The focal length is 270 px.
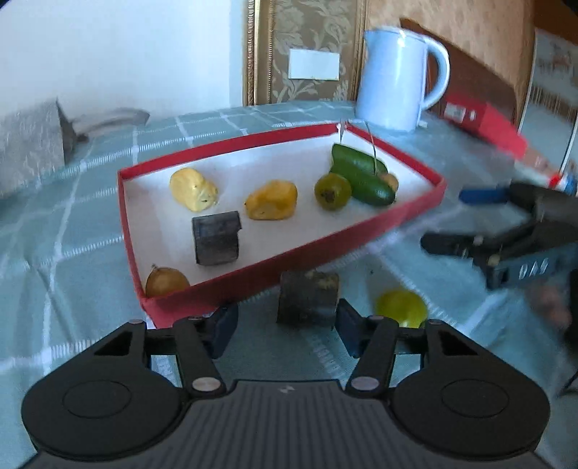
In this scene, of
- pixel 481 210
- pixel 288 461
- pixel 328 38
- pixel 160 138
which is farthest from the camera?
pixel 328 38

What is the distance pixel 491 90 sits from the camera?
1181mm

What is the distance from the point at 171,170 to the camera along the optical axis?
270mm

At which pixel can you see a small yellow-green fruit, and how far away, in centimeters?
(401, 308), 14.2 centimeters

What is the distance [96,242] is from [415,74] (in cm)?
63.2

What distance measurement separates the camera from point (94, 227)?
0.221 meters

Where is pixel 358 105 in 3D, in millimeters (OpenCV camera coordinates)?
(166, -310, 551)

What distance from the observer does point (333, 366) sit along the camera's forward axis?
0.143 metres

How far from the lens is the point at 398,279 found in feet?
0.649

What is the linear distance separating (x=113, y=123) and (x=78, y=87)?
20.3 cm

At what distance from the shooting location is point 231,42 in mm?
577

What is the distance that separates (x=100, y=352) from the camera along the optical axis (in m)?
0.068

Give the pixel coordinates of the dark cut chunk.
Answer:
(307, 299)

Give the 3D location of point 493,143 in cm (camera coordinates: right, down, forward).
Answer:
(61.3, -28.7, 58.9)

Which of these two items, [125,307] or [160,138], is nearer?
[125,307]

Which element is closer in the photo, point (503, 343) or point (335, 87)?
point (503, 343)

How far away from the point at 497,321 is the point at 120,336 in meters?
0.248

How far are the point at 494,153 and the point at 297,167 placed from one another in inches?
23.48

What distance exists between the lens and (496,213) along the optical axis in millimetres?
291
